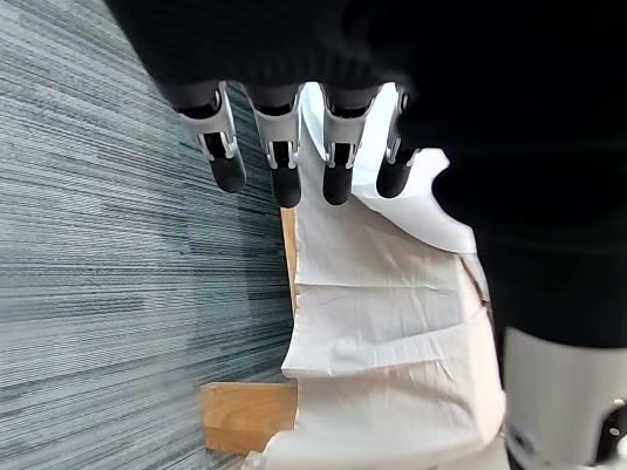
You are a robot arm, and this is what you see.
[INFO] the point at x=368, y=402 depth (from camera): 51 centimeters.
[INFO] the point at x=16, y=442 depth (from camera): 44 centimeters.
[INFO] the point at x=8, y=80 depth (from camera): 49 centimeters.
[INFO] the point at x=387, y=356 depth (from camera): 49 centimeters.
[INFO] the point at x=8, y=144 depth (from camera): 48 centimeters.
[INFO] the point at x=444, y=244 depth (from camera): 47 centimeters.
